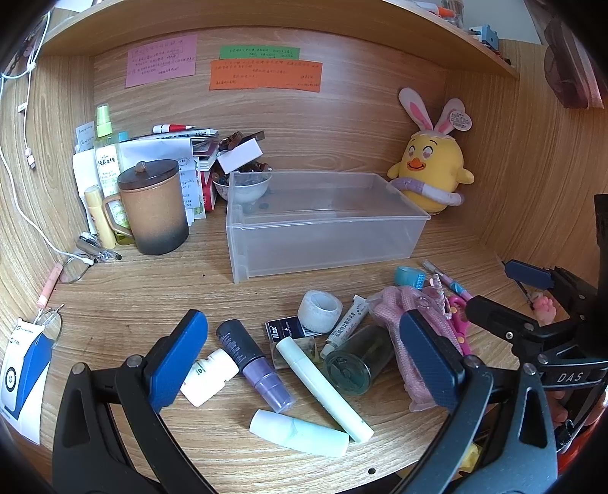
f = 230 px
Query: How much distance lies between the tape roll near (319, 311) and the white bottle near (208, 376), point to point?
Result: My estimate is 10.9 cm.
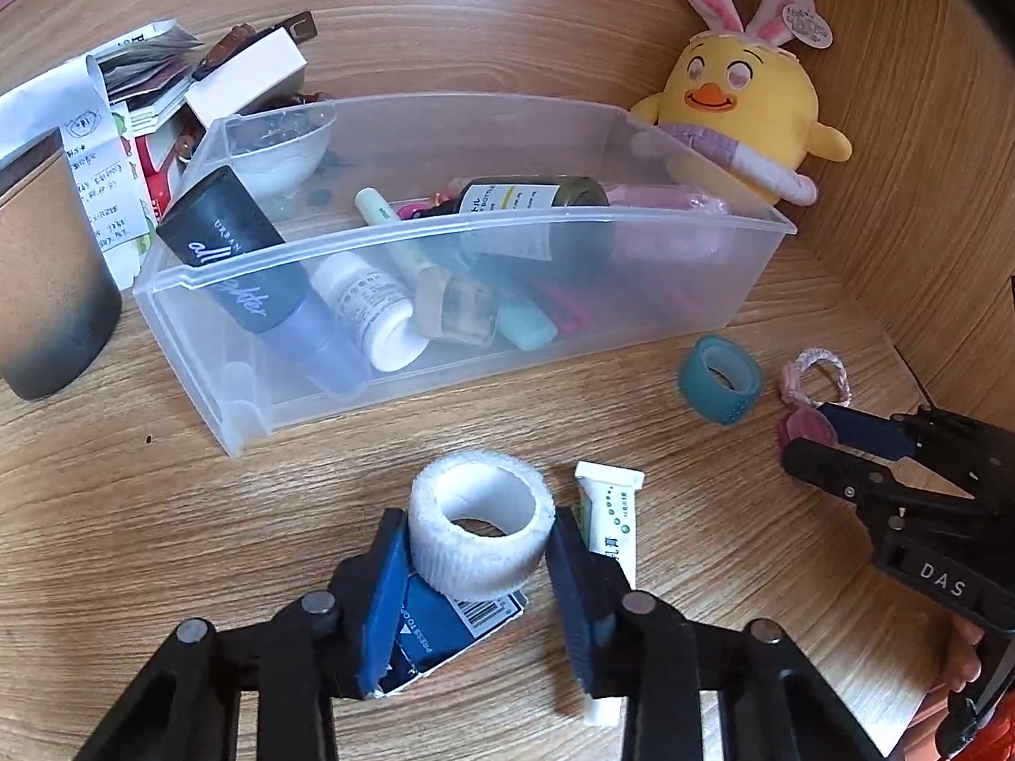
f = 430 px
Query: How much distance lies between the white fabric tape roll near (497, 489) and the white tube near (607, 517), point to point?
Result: My estimate is 3.7 cm.
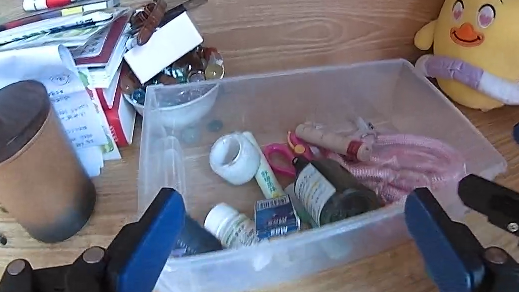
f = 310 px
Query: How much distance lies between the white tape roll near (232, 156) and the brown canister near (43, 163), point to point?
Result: My estimate is 15.7 cm.
